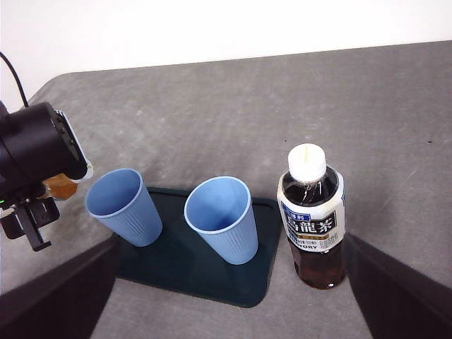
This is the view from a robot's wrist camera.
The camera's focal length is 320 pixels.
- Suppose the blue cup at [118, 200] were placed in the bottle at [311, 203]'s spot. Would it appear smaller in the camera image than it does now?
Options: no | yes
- no
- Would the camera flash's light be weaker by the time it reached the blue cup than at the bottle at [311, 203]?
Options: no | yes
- yes
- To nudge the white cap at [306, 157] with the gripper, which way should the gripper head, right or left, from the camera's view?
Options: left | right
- right
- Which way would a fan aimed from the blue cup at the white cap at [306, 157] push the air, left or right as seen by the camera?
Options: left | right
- right
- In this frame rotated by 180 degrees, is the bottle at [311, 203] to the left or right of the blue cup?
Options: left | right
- left
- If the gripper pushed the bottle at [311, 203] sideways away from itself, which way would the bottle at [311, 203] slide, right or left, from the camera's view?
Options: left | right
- right
